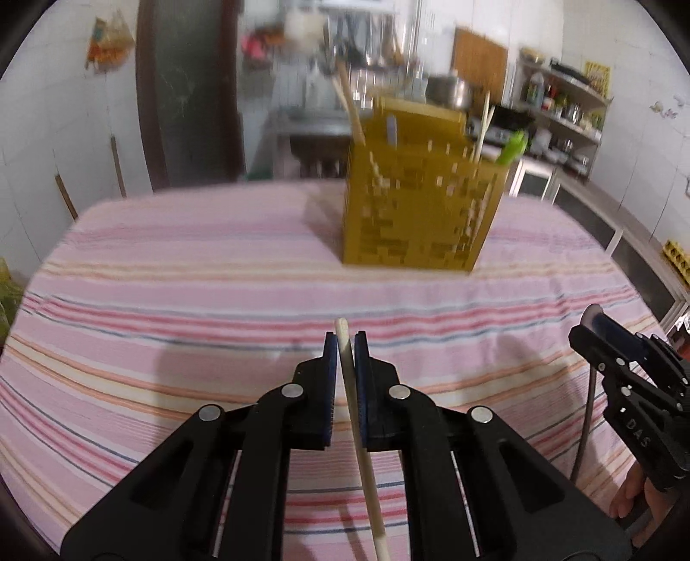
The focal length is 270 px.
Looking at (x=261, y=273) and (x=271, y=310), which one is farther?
(x=261, y=273)

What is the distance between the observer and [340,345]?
0.113 metres

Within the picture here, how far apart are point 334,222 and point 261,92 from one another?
1.285 metres

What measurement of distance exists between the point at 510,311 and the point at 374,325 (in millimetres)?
149

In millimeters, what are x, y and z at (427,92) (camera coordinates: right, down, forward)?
(397, -877, 1020)

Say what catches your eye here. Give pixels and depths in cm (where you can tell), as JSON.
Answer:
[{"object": "pink striped tablecloth", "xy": [194, 281], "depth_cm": 23.3}, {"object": "pale wooden chopstick", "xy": [362, 453]}, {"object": "yellow perforated utensil holder", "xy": [423, 207], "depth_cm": 23.2}]

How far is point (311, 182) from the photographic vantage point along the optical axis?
1.348 ft

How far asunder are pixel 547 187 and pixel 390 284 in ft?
5.074

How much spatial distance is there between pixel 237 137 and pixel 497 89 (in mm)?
1682

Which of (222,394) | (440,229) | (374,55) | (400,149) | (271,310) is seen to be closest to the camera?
(222,394)

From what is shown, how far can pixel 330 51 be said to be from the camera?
964 mm

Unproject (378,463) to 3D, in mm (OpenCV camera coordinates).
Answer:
(21, 117, 135)

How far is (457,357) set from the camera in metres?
0.196

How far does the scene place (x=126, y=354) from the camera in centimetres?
16.2

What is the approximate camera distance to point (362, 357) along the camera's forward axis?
100 millimetres

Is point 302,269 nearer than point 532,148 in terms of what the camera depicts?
Yes

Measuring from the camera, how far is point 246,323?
20.7 centimetres

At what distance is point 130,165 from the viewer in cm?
116.5
